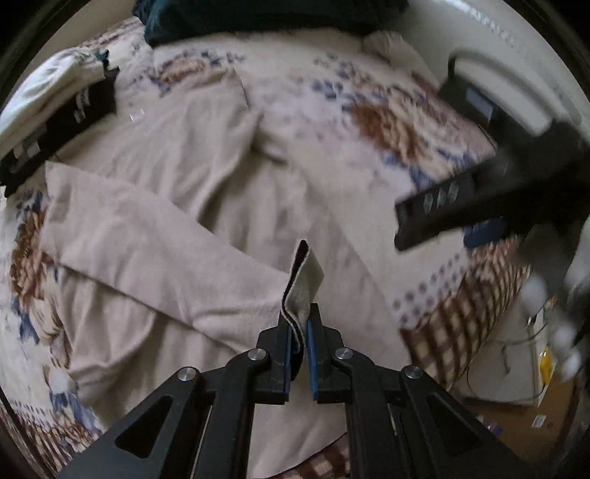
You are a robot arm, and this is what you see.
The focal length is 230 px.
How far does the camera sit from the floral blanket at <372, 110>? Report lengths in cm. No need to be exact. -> Roughly 26cm.
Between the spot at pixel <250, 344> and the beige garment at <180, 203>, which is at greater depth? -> The beige garment at <180, 203> lies farther out.
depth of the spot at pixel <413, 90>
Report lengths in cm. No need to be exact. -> The camera is 33cm from the spot at pixel <413, 90>.
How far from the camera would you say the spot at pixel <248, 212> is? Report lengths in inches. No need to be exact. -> Roughly 7in from the viewpoint.
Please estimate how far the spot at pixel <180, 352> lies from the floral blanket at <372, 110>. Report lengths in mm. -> Close to 358mm.
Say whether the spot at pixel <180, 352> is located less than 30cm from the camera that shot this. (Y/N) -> Y
